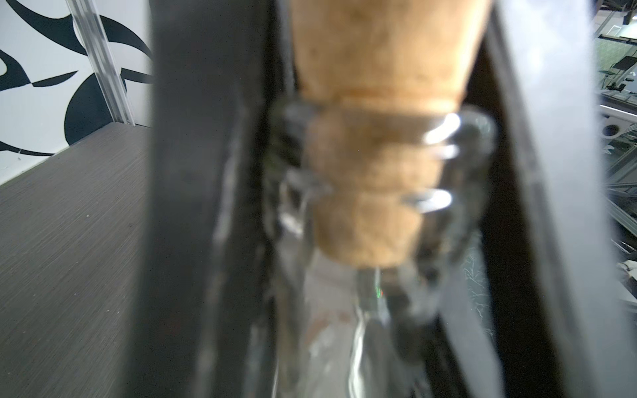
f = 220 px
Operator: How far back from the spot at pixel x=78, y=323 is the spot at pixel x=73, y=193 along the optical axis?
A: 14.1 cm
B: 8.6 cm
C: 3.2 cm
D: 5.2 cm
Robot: A: 14.1 cm
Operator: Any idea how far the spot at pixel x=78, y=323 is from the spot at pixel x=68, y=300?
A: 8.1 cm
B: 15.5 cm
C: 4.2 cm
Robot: C: 4.2 cm
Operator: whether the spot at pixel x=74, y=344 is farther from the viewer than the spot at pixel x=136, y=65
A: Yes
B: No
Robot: B: No
